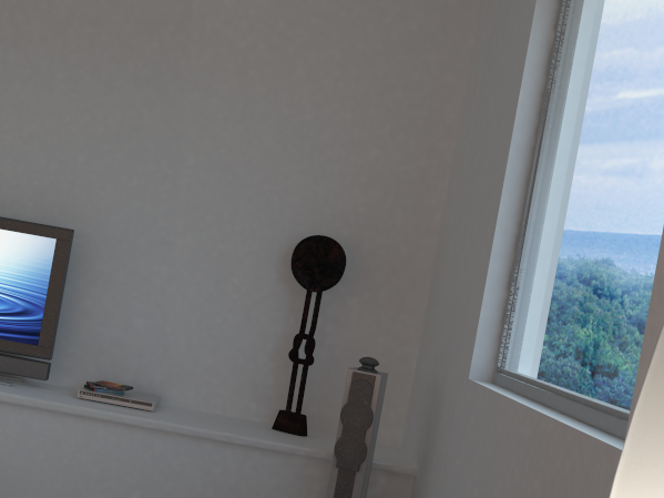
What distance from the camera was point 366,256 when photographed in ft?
19.0

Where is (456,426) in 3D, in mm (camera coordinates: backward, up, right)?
(-4374, -785, 546)

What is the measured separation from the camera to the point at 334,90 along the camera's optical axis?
5833 mm

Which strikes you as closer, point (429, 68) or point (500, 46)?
point (500, 46)

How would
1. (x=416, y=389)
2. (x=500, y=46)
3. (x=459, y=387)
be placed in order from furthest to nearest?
(x=416, y=389) → (x=500, y=46) → (x=459, y=387)

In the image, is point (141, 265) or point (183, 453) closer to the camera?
point (183, 453)

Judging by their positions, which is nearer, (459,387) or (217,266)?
(459,387)

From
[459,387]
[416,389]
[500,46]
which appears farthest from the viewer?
[416,389]

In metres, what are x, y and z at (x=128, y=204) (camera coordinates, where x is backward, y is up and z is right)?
(-5.73, 0.26, -1.20)

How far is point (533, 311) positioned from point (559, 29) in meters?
1.25

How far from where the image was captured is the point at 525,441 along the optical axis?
10.7 ft

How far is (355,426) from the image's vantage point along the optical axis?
15.8ft

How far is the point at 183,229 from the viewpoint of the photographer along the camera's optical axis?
574 cm

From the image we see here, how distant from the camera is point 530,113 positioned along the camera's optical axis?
14.3ft

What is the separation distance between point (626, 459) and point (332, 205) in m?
4.70

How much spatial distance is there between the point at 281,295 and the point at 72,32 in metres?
1.98

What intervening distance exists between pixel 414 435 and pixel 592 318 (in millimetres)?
2328

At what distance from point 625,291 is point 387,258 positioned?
9.38ft

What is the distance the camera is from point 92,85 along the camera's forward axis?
5744mm

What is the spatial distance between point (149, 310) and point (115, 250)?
40cm

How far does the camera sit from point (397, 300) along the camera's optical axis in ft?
19.1

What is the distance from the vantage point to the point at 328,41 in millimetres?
5840

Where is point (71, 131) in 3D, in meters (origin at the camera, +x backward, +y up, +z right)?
(-5.73, 0.69, -1.53)
